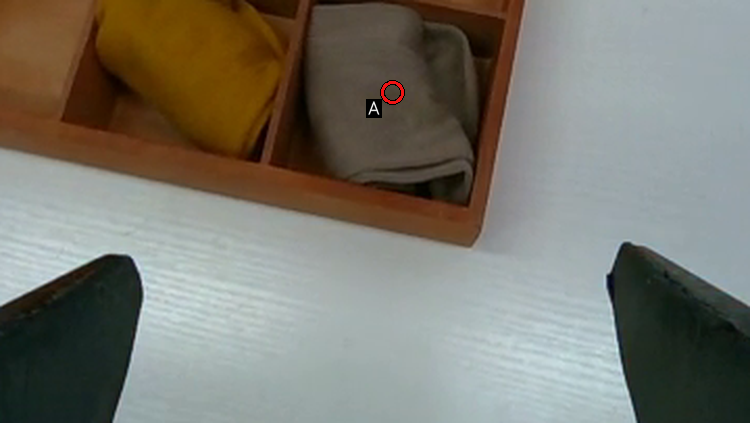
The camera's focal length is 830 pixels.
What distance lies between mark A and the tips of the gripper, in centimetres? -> 18.4 cm.
